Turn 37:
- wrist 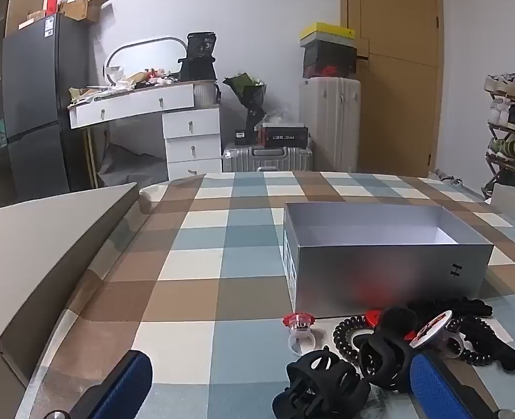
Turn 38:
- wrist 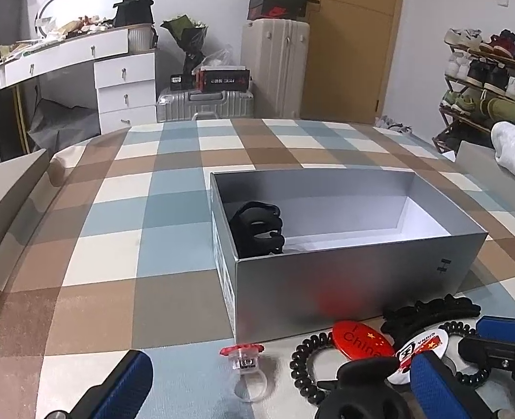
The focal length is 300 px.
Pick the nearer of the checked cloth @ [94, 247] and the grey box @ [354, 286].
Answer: grey box
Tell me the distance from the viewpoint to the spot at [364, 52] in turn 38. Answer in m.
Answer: 2.077
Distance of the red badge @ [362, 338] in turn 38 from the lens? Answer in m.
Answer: 0.156
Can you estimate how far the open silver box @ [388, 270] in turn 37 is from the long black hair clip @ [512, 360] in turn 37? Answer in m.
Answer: 0.126
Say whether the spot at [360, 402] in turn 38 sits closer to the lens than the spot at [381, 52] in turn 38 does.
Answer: Yes
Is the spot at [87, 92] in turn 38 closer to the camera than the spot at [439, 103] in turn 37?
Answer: Yes
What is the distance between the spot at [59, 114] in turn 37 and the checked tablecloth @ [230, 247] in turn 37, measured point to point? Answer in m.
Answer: 1.869
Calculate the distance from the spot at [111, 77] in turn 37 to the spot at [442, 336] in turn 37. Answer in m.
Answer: 2.160
